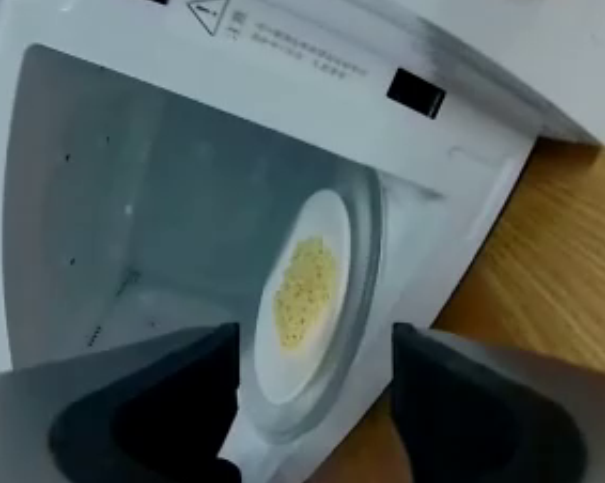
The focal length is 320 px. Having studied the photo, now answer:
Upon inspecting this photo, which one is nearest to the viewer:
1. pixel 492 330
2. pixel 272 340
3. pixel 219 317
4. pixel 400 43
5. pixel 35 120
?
pixel 400 43

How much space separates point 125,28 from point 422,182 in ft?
0.400

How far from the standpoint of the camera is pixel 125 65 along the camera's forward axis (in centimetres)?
8.8

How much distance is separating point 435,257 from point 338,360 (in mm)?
73

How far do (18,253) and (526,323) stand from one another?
236 mm

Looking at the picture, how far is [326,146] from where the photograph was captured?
4.36 inches

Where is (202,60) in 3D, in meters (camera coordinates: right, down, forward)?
(-0.033, -0.057, 0.091)

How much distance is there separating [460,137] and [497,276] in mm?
77

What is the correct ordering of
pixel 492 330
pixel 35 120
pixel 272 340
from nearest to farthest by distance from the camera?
pixel 35 120
pixel 492 330
pixel 272 340

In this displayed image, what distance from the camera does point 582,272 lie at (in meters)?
0.106

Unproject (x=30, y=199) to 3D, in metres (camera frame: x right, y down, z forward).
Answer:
(-0.129, -0.014, 0.128)

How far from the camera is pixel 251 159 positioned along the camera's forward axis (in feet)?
1.166

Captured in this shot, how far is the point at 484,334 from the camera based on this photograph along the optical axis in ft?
0.487

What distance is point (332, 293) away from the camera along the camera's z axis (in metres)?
0.188

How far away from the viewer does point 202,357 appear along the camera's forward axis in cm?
8.0

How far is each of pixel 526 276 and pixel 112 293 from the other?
1.306 feet

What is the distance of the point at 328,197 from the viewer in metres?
0.224

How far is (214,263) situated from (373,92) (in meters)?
0.349

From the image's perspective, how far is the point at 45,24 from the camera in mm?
76

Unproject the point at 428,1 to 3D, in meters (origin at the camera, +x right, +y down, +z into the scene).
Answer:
(0.031, -0.058, 0.062)

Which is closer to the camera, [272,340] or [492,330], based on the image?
[492,330]

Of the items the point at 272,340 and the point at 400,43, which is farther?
the point at 272,340

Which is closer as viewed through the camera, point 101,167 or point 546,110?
point 546,110
